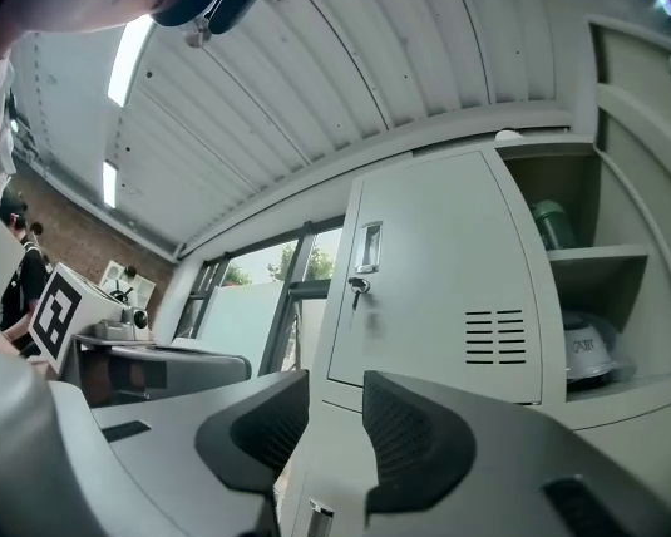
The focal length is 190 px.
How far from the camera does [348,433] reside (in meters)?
0.187

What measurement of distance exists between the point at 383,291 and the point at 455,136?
124.6 cm

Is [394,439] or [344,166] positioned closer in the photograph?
[394,439]

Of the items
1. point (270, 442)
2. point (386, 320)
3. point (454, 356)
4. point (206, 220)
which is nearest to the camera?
point (270, 442)

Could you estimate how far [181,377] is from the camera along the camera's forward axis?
0.098m

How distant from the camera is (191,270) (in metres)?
3.017

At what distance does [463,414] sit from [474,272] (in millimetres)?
208

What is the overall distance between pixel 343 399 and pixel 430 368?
119 millimetres

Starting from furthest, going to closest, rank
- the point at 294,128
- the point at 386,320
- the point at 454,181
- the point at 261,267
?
the point at 261,267 → the point at 294,128 → the point at 454,181 → the point at 386,320

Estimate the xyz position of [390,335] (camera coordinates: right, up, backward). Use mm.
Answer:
(71, -85, -228)

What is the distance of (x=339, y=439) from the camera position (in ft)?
0.614

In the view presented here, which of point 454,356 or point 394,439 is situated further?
point 454,356

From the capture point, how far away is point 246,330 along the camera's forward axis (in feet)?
5.308

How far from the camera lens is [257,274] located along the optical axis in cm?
202.2

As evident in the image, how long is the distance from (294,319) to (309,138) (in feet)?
4.617

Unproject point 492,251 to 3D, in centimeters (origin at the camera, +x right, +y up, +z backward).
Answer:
(20.2, 2.5, -20.5)

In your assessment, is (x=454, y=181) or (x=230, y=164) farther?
(x=230, y=164)

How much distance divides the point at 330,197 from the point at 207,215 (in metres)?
2.050

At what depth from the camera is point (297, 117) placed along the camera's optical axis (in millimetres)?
1183

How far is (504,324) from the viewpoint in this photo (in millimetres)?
161

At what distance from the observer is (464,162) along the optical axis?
0.296 meters

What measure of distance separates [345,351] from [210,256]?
352.1 centimetres

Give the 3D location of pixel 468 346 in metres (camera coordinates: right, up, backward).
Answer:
(0.146, -0.084, -0.173)
